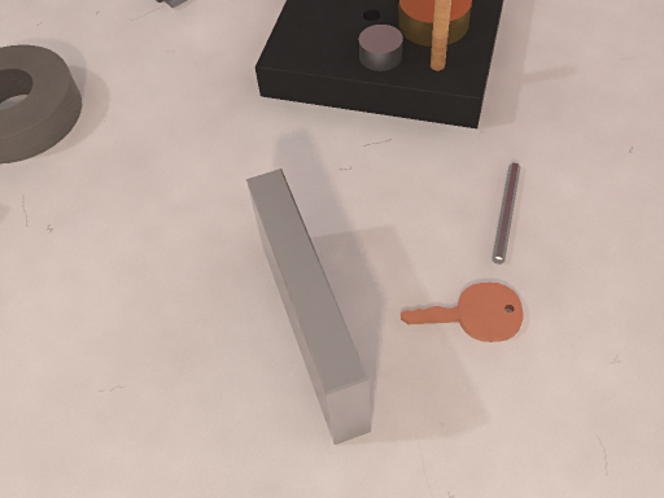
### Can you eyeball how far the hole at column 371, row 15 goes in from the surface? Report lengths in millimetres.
Roughly 5mm

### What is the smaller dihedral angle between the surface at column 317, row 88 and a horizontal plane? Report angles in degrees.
Roughly 90 degrees

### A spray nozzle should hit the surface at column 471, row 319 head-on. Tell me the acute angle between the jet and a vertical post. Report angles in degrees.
Roughly 1 degree

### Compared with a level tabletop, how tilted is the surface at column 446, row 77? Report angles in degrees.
Roughly 0 degrees

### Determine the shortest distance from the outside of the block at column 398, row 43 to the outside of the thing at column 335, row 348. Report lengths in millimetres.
Roughly 87mm

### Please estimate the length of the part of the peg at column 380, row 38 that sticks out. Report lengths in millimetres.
Roughly 11mm

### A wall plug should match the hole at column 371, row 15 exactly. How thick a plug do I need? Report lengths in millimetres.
Roughly 10mm

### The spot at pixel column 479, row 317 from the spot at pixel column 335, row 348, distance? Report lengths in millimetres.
Roughly 84mm

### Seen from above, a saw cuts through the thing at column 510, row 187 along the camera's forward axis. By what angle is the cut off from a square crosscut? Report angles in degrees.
Roughly 74 degrees

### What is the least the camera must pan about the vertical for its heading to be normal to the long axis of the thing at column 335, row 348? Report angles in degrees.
Roughly 71 degrees

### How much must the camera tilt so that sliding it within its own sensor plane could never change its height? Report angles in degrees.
Roughly 34 degrees

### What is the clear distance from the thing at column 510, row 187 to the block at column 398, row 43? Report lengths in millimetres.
Roughly 30mm

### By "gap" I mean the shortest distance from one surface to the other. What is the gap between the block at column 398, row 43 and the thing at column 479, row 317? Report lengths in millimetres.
Roughly 94mm

